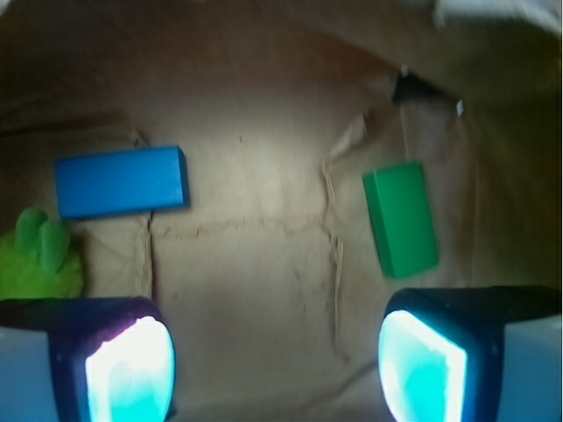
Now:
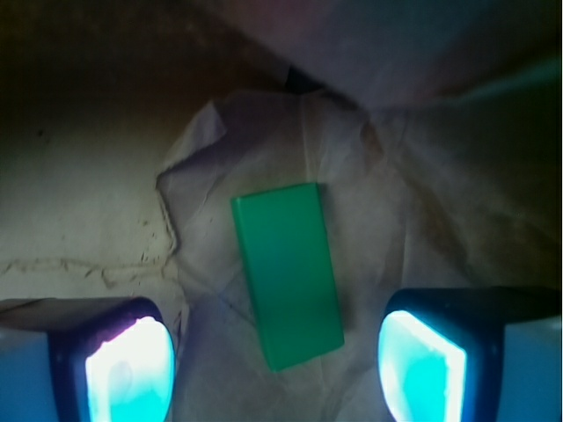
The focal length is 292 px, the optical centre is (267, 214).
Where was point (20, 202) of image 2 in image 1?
[232, 183]
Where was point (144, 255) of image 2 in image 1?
[308, 213]
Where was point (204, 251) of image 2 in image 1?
[346, 210]
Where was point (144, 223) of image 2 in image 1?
[308, 192]
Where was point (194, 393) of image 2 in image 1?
[344, 302]
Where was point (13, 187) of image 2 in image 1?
[226, 173]
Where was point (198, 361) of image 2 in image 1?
[345, 281]
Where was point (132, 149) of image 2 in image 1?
[296, 145]
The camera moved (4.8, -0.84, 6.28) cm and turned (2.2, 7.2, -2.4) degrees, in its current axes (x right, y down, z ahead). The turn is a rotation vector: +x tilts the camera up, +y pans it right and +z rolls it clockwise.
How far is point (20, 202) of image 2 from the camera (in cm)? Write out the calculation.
Same point in image 1: (232, 183)
Lens distortion: too large to triangulate
Depth ≈ 9.6 cm
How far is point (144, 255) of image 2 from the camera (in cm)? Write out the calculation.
Same point in image 1: (308, 213)
Lens distortion: small
With the camera's turn undone = (308, 213) rotated by (-2.2, -7.2, 2.4) degrees = (271, 225)
Parallax in x = 271 − 144 = 127 px
Pixels from centre = 271 − 267 = 4 px
Depth = (focal length × move right − pixels from centre × move ahead) / parallax = (292 × 4.8 − 4 × 6.28) / 127 = (1401.6 − 25.12) / 127 = 1376.48 / 127 = 10.8 cm
